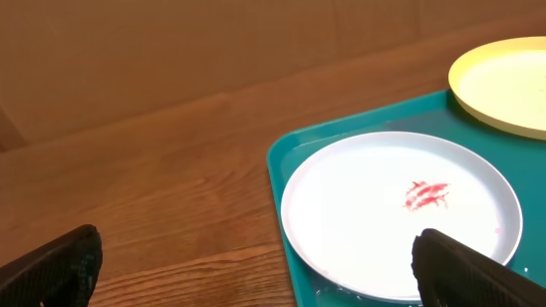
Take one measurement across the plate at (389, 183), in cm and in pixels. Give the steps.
Real span ≈ 18.0 cm
Edges: (299, 255), (496, 170)
Span in the image = √((496 − 299)² + (255 − 170)²) = 215 px
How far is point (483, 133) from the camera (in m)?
0.339
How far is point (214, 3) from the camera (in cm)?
54.8
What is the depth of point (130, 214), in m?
0.381
